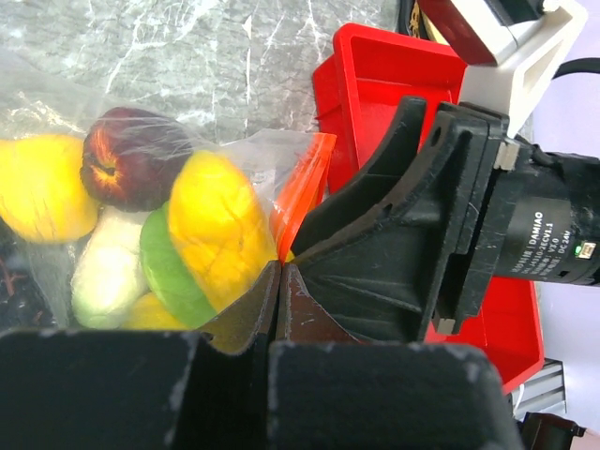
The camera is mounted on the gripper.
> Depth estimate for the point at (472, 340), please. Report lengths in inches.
around 21.4in
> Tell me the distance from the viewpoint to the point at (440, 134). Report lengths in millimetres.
around 132mm
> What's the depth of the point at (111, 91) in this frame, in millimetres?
around 308mm
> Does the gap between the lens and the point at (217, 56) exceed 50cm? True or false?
false
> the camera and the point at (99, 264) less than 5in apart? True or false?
false
